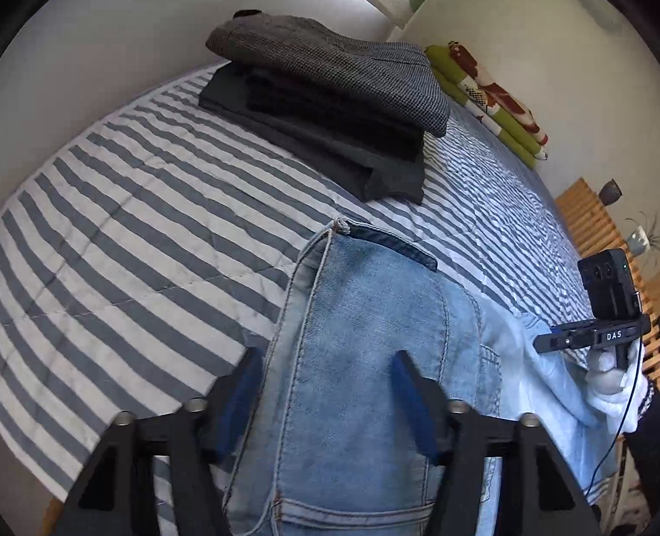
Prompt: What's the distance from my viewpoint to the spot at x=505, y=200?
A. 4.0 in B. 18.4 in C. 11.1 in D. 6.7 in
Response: B

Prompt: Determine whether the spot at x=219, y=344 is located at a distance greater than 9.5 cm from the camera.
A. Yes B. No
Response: A

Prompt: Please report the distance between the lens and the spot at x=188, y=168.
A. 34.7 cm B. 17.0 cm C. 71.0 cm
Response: B

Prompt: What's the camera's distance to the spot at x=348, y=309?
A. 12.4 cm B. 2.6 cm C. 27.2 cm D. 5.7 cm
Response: A

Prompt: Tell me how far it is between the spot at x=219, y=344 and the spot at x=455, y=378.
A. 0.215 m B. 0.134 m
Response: B

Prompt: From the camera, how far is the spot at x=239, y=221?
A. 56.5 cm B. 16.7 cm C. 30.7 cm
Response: B

